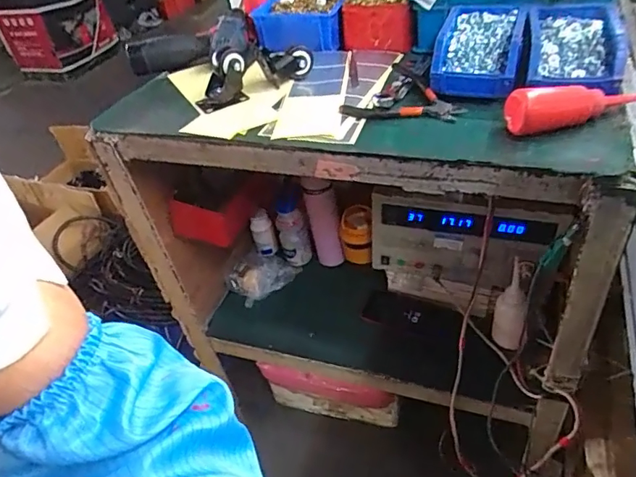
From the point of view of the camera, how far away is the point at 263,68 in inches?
29.31

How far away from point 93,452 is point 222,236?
0.62 meters

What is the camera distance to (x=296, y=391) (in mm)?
1110

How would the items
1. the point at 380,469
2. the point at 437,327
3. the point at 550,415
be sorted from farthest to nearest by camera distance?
1. the point at 380,469
2. the point at 437,327
3. the point at 550,415

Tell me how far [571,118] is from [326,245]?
0.60 metres

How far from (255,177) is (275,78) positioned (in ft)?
1.15

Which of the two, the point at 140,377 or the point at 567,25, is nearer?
the point at 140,377

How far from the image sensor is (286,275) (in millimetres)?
1087

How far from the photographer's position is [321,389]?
1057mm

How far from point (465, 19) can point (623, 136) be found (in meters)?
0.28

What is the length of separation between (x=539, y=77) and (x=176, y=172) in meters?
0.64

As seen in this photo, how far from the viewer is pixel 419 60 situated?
29.78 inches

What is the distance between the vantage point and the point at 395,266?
3.133 ft

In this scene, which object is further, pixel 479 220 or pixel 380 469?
pixel 380 469

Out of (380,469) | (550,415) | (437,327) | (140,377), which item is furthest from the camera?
(380,469)

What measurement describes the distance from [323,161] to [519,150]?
0.22 m

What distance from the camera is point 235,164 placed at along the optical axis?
646 millimetres

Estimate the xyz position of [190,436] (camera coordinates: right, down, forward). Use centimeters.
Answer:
(-6.3, 9.7, 24.3)

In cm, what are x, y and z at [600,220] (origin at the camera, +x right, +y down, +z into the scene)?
(29.1, -1.8, 50.7)

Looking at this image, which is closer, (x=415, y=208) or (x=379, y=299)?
(x=415, y=208)

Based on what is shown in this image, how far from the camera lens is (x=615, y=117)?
554 mm

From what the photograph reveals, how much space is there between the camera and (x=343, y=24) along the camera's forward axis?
813 millimetres

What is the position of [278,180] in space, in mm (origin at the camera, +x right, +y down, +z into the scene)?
(-84, -123, 1052)
